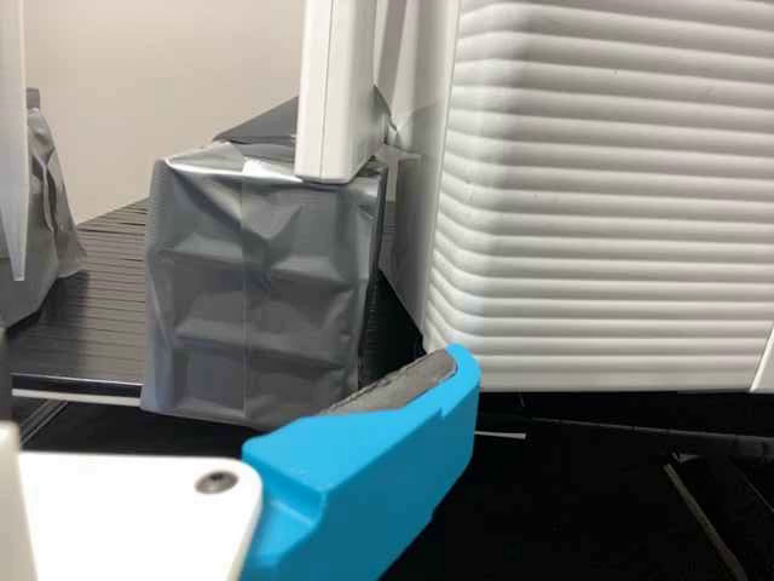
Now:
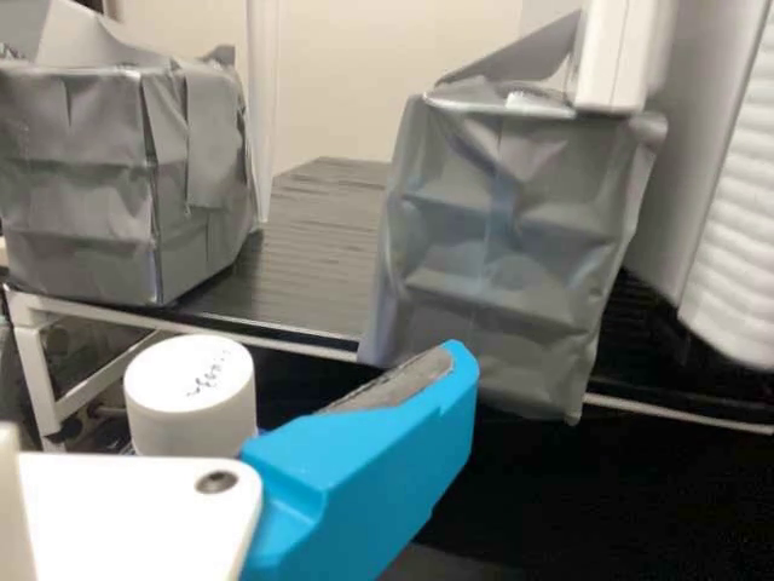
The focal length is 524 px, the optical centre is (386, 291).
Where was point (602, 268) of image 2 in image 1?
[348, 311]
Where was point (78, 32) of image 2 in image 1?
out of view
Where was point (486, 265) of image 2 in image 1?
[249, 313]
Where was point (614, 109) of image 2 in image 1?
[324, 180]
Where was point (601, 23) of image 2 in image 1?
[307, 106]
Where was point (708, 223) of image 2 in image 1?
[431, 268]
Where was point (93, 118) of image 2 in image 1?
out of view
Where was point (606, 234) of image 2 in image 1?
[345, 282]
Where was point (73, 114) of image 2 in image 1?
out of view
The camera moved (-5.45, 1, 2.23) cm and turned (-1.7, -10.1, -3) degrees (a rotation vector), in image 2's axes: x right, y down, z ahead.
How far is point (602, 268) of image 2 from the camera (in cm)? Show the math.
Same point in image 1: (348, 311)
Lens distortion: small
Without the rotation = (348, 311) rotated by (1.7, 10.1, 3) degrees = (440, 296)
Parallax in x = 440 - 602 = -162 px
Pixels from centre = 440 - 386 = 54 px
Depth = (focal length * move right - pixels from centre * move ahead) / parallax = (524 * (-5.45) - 54 * 2.23) / (-162) = (-2855.8 - 120.42) / (-162) = -2976.22 / (-162) = 18.4 cm
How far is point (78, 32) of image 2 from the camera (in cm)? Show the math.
Same point in image 1: out of view, so can't triangulate
Estimated depth: about 27.3 cm
